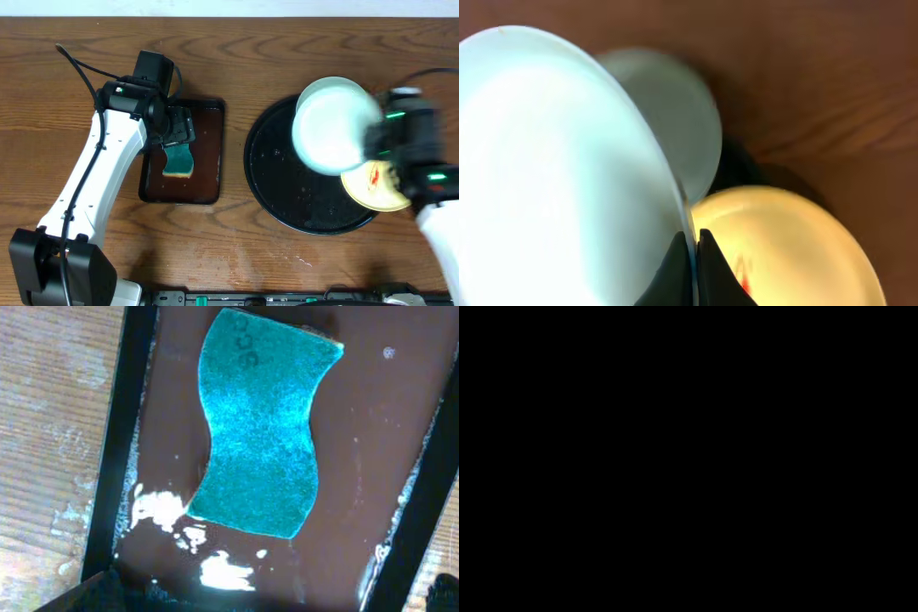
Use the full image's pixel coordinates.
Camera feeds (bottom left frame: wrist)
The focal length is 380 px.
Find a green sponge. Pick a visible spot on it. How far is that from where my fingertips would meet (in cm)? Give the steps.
Where the fingertips would meet: pixel (273, 592), depth ≈ 9.5 cm
Green sponge: pixel (255, 424), depth ≈ 20.3 cm
Ahead = object depth − fingertip depth = 20.3 − 9.5 = 10.8 cm
Right of the fingertips ≈ -1.0 cm
Down from the fingertips ≈ -5.2 cm
Distance = √(ahead² + right² + down²) = √(10.8² + (-1.0)² + (-5.2)²) = 12.0 cm
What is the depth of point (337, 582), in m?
0.261
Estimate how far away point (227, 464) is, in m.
0.210
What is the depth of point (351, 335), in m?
0.220
